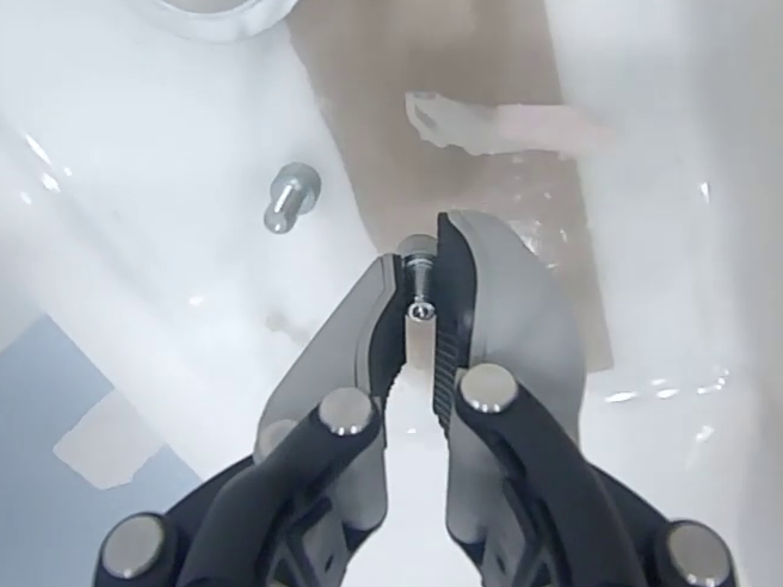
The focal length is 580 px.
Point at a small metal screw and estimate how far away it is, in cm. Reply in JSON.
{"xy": [420, 247], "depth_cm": 12.9}
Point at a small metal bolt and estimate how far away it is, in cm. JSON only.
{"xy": [294, 190], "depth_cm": 15.4}
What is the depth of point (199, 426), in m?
0.229
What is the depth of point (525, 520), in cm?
7.8
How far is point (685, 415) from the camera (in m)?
0.207
